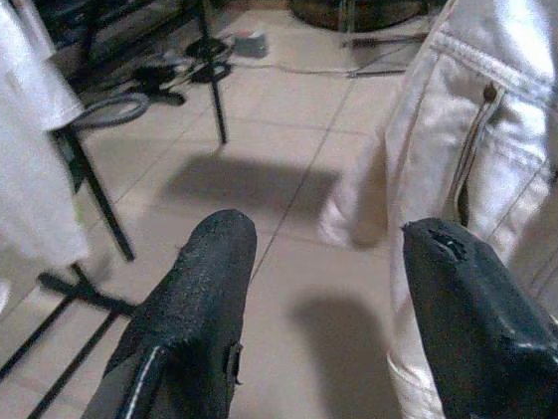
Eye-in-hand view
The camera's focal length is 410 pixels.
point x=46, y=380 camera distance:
88.8 centimeters
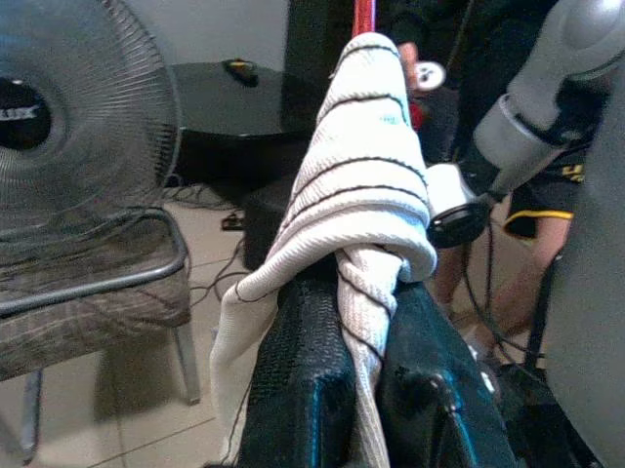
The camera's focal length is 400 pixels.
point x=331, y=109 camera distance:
8.3 centimeters
